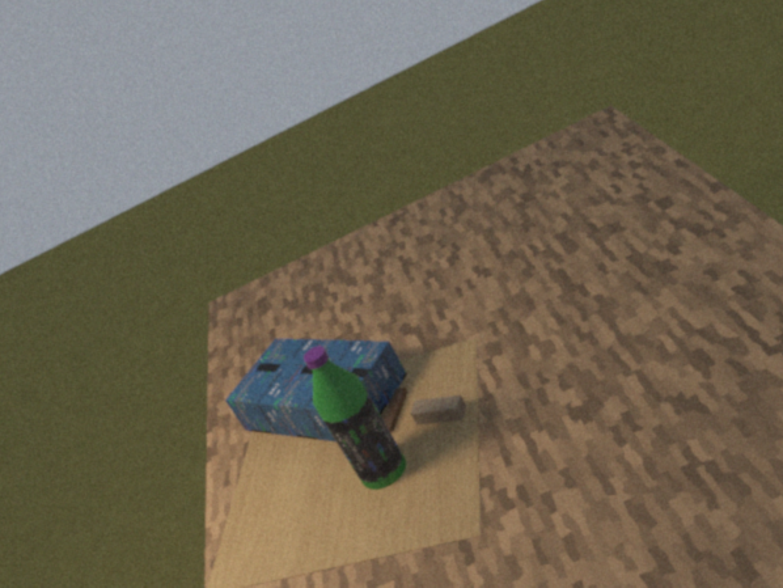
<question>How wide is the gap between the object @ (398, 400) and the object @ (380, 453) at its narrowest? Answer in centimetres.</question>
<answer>3.8 cm</answer>
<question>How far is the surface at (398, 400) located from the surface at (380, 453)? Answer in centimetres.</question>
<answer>16.3 cm</answer>
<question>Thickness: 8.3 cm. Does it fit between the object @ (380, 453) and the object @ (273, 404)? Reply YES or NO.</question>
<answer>NO</answer>
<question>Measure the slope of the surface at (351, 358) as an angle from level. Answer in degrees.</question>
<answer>0°</answer>
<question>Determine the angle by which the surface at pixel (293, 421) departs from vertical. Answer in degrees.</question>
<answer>0°</answer>
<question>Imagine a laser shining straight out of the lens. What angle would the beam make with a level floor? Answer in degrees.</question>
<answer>30°</answer>
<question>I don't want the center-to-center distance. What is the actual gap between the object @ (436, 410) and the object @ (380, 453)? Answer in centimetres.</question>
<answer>5.3 cm</answer>
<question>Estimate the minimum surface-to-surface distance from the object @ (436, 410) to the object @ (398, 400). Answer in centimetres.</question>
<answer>3.6 cm</answer>
